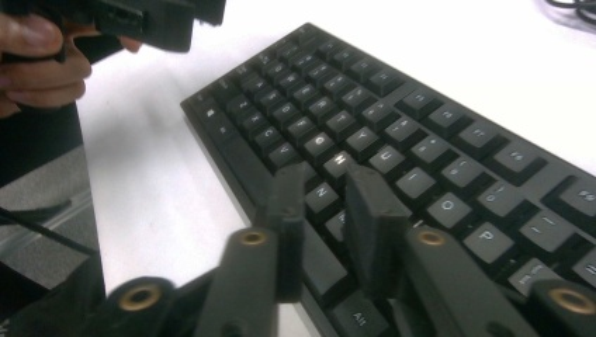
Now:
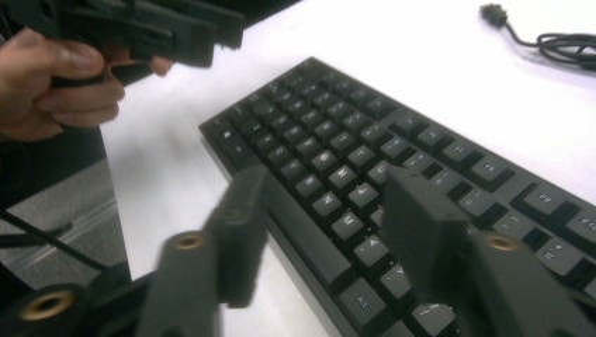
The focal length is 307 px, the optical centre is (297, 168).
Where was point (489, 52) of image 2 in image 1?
[514, 16]
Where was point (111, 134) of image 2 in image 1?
[88, 109]
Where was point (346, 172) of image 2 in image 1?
[344, 158]
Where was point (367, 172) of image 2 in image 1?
[369, 159]
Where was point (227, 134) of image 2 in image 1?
[210, 112]
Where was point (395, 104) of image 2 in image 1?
[404, 78]
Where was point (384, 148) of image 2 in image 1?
[389, 130]
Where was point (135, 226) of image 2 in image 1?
[110, 217]
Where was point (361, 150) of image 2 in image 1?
[363, 133]
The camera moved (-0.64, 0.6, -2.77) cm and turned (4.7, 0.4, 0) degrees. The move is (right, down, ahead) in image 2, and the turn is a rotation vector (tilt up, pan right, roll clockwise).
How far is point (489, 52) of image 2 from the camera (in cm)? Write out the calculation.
Same point in image 1: (514, 16)
Lens distortion: small
With the camera's turn undone = (514, 16) rotated by (-4.7, -0.4, 0) degrees = (503, 47)
Shift in x = 503 - 489 = 14 px
Pixels from centre = 503 - 297 = 206 px
Depth = (focal length × move right - pixels from centre × move ahead) / shift = (307 × (-0.64) - 206 × (-2.77)) / 14 = (-196.48 - (-570.62)) / 14 = 374.14 / 14 = 26.7 cm
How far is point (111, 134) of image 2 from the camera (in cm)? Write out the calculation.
Same point in image 1: (88, 109)
Lens distortion: small
With the camera's turn undone = (88, 109) rotated by (-4.7, -0.4, 0) degrees = (87, 135)
Shift in x = 87 - 111 = -24 px
Pixels from centre = 87 - 297 = -210 px
Depth = (focal length × move right - pixels from centre × move ahead) / shift = (307 × (-0.64) - (-210) × (-2.77)) / (-24) = (-196.48 - 581.7) / (-24) = -778.18 / (-24) = 32.4 cm
